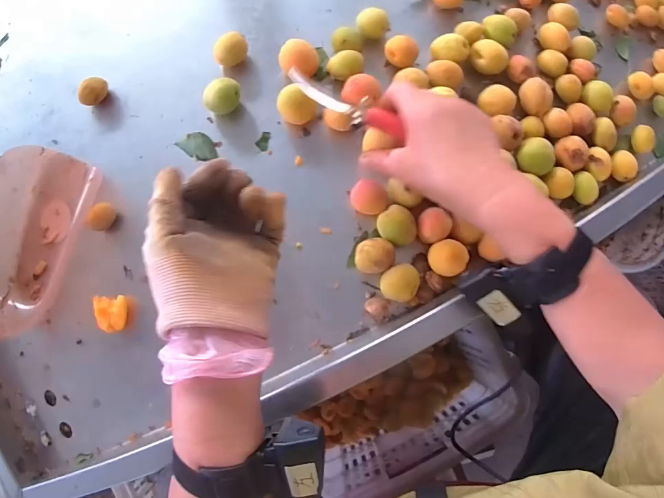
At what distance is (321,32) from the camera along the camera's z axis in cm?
43.1

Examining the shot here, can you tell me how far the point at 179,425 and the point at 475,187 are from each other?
254 millimetres

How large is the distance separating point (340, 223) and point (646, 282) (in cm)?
79.6

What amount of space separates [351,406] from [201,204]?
52.5 cm

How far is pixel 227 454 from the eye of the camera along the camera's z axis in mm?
238

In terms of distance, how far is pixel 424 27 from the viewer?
0.447m

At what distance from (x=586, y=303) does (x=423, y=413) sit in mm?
479

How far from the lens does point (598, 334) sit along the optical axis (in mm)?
262

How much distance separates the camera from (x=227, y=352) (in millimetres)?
236

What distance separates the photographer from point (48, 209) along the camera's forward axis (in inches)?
15.80

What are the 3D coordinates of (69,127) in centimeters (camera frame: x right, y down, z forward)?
(-31.1, -13.6, 41.7)

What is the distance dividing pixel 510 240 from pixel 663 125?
39.0cm

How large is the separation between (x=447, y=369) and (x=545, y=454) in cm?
29.3

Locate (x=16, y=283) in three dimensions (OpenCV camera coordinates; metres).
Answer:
(-0.363, 0.043, 0.390)

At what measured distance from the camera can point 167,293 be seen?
242mm

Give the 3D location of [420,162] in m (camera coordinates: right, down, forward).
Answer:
(0.064, -0.063, 0.302)

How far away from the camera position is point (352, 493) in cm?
54.3

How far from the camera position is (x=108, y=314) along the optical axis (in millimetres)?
380
